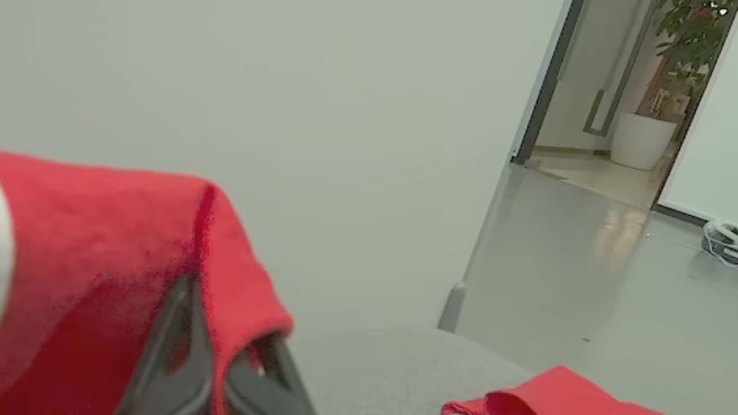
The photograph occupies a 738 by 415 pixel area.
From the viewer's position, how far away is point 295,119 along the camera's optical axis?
825 millimetres

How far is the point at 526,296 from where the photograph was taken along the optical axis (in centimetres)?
220.1

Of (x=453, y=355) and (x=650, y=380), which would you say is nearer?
(x=453, y=355)

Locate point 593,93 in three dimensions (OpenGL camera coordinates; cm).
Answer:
(141.2, 72.7, -472.2)

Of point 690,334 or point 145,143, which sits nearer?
point 145,143

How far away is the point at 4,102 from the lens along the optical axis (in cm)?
54.0

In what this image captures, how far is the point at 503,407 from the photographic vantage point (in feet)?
1.577

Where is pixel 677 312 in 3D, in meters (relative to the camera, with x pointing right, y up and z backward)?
(1.022, -0.366, -2.463)

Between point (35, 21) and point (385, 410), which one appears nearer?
point (385, 410)

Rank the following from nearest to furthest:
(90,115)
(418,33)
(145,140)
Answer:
(90,115) < (145,140) < (418,33)

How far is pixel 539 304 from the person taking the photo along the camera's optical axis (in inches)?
85.10

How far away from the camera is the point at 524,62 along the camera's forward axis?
116.4 cm

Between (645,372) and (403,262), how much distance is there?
1.070m

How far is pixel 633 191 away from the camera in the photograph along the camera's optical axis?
14.074 ft

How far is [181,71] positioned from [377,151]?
1.199 feet

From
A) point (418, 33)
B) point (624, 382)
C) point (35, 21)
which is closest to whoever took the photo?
point (35, 21)

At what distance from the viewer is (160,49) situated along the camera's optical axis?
64.8 cm

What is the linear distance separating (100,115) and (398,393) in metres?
0.394

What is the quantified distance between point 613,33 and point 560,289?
2.832 m

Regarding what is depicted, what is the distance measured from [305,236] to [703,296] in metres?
2.215

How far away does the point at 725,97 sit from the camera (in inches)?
150.28

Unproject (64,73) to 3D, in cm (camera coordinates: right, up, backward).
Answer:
(-28.7, 13.3, -57.7)

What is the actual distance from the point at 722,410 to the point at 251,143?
1531 millimetres
